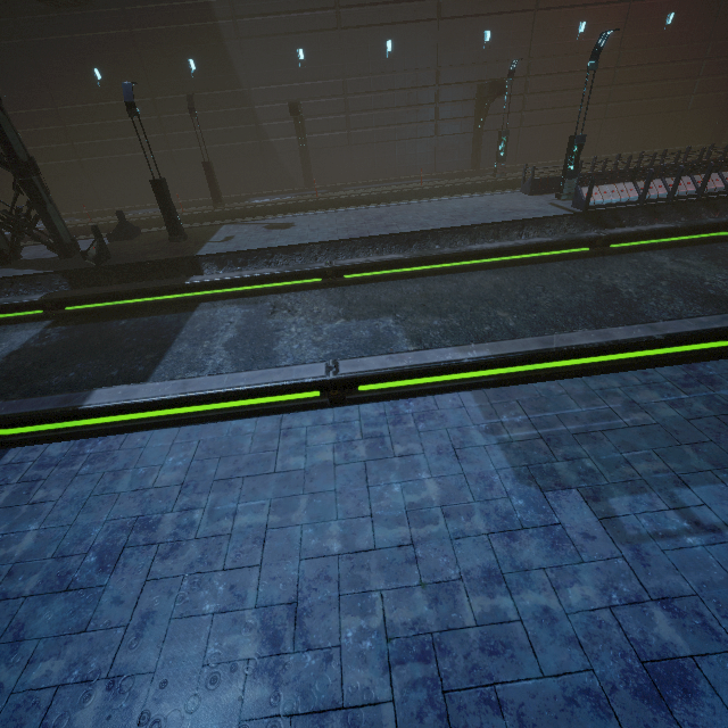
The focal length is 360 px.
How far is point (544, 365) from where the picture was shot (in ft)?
25.8

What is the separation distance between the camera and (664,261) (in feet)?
41.2

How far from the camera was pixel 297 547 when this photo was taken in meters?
4.08

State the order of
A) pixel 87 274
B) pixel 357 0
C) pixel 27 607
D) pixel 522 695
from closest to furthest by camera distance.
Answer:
1. pixel 522 695
2. pixel 27 607
3. pixel 87 274
4. pixel 357 0

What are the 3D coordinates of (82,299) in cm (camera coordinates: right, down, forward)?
(-1000, -228, 1293)

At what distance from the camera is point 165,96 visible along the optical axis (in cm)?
2305

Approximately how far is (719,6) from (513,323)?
3098 centimetres

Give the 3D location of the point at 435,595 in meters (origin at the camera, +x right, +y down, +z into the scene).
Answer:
(0.70, 2.27, 3.57)

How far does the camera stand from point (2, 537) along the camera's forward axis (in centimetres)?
451

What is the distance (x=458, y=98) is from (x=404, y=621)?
2945 cm

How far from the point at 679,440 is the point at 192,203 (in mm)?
28003

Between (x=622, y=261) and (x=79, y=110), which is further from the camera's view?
(x=79, y=110)

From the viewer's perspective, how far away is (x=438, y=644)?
324 centimetres

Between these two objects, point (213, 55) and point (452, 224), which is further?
point (213, 55)

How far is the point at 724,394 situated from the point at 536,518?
3964mm

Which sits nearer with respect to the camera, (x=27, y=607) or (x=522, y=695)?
(x=522, y=695)

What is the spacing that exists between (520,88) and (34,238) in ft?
94.1

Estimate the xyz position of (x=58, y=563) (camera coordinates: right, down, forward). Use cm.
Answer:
(-350, 229, 417)

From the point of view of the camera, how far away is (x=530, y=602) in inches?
136

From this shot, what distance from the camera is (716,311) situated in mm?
9570

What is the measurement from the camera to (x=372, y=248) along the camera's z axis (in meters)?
14.4

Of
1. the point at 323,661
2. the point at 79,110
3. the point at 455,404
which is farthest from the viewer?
the point at 79,110

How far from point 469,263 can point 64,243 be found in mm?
16282
